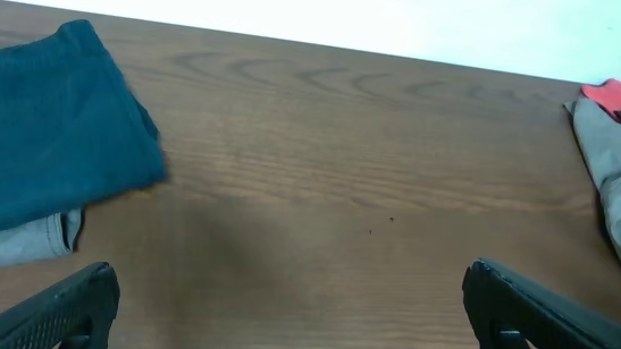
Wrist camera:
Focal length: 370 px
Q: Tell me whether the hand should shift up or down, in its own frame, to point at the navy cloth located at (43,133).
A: Down.
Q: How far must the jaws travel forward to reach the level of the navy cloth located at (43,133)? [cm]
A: Approximately 25.6 centimeters.
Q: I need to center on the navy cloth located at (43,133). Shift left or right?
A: Left.
